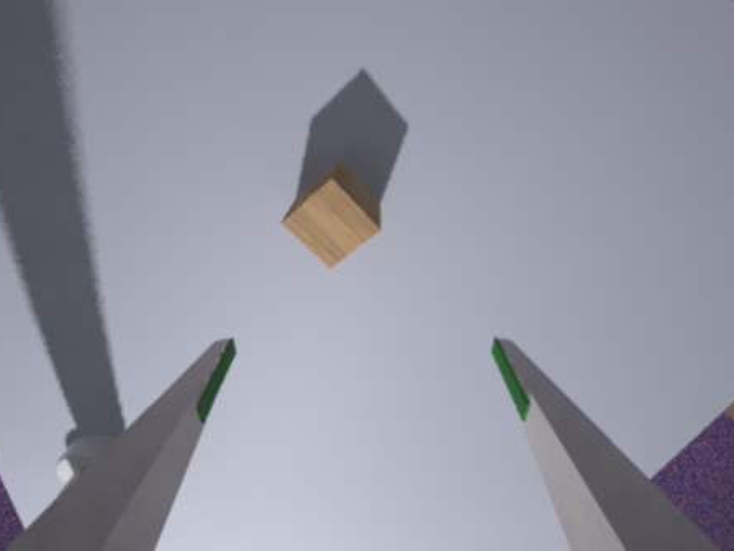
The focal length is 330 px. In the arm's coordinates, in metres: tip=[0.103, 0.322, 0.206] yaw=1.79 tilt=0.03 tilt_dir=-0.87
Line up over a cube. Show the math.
Cube: pixel (333, 215)
Going straight down, the gripper lands at: (371, 178)
Error right in the picture ≈ -0.021 m
Error up in the picture ≈ -0.010 m
Picture right, in the arm's axes = (cos(yaw), sin(yaw)) = (cos(1.79), sin(1.79)) = (-0.217, 0.976)
Picture up, in the arm's axes = (-sin(yaw), cos(yaw)) = (-0.976, -0.217)
Move = error right × picture right + error up × picture up = -0.021 × (-0.217, 0.976) + (-0.010) × (-0.976, -0.217) = (0.014, -0.018) m
Target = tip + move = (0.103, 0.322) + (0.014, -0.018) = (0.117, 0.304) m
Distance to move = √(0.014² + (-0.018)²) = 0.023 m
Lined up before the move (within 0.02 m)? 0.023 ≥ 0.02, so no
